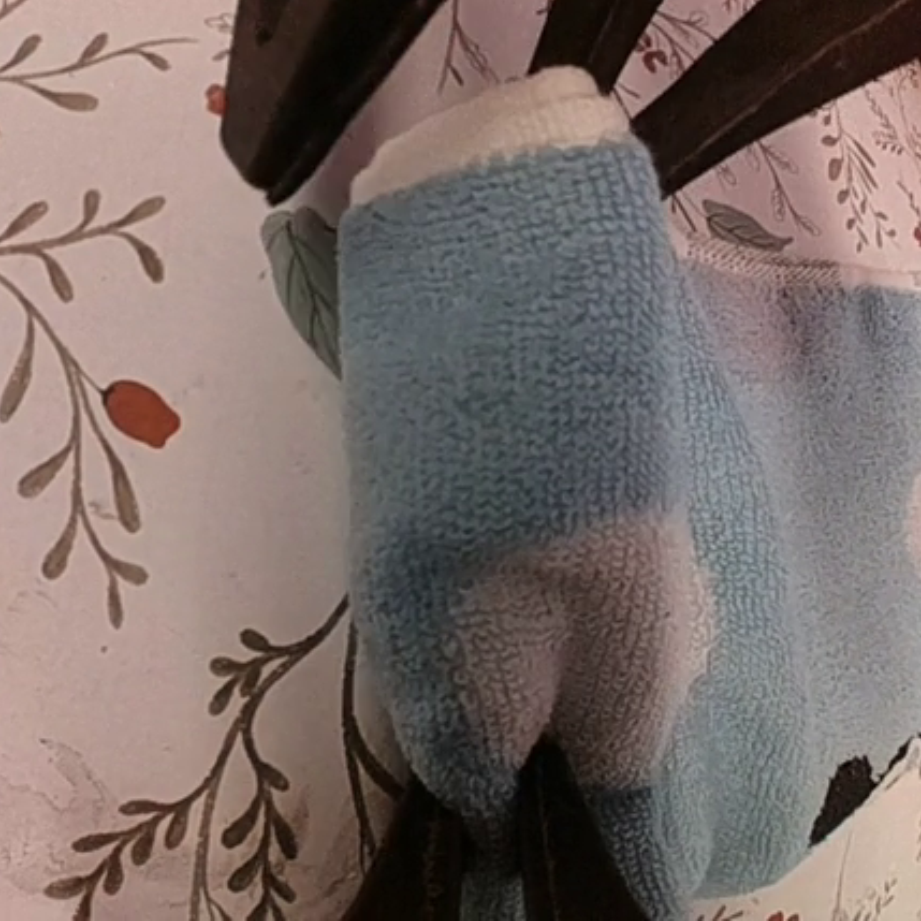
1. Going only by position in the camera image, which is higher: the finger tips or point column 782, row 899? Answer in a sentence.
In the camera image, the finger tips appear higher than point column 782, row 899.
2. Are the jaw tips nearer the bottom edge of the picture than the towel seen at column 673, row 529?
Yes.
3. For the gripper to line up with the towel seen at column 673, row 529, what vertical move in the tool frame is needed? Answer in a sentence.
The towel seen at column 673, row 529 is 39 mm up.
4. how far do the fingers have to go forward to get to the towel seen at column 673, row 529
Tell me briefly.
Approximately 5 mm.
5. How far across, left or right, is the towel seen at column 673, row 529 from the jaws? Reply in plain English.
Roughly 21 mm right for the towel seen at column 673, row 529.
